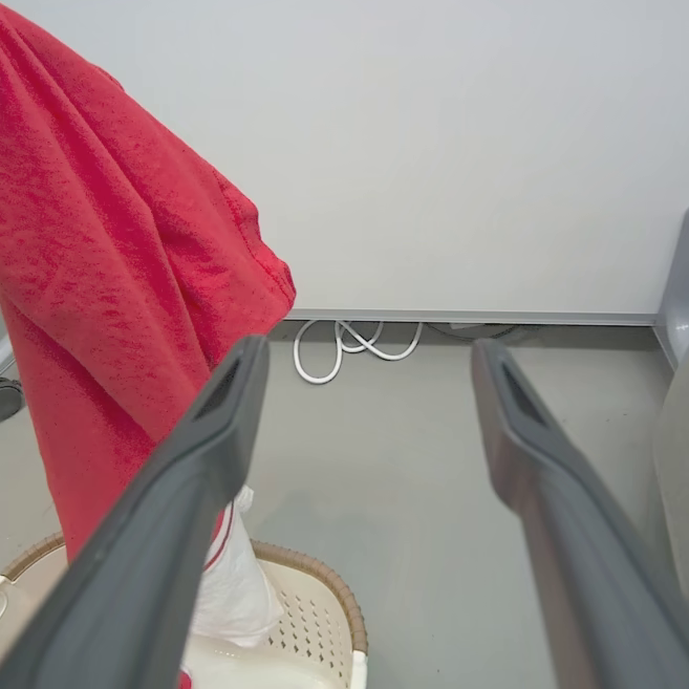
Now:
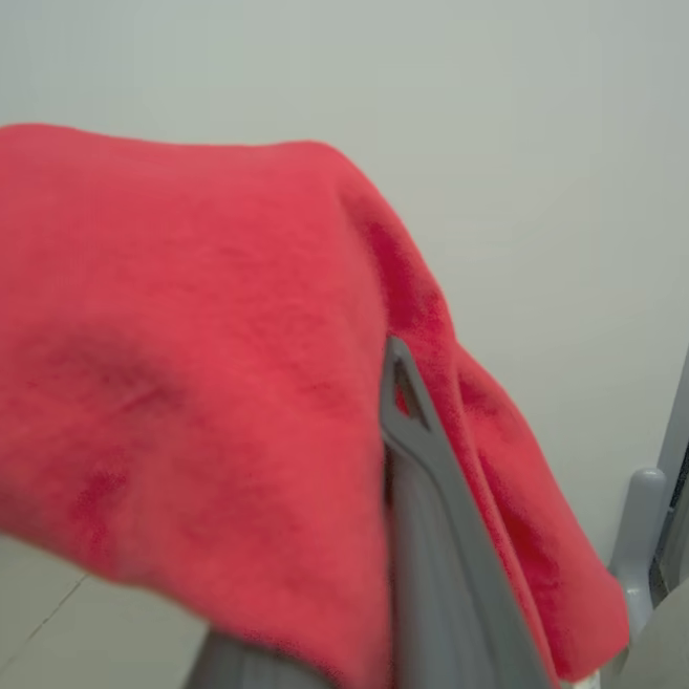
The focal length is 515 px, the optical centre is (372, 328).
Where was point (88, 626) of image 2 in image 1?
hidden
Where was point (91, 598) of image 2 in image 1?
hidden
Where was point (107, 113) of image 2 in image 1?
out of view
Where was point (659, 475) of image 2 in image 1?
out of view
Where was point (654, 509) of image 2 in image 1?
out of view
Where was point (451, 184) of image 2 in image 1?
out of view
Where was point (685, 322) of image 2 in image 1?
out of view
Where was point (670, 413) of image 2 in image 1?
out of view
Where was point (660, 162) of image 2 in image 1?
out of view
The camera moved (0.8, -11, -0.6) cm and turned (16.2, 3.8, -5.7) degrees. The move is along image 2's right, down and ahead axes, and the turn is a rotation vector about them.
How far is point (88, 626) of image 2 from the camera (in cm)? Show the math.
Match in image 1: hidden, so can't triangulate
Depth ≈ 66.3 cm
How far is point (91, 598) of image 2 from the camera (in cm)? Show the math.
Match in image 1: hidden, so can't triangulate
Depth ≈ 70.4 cm
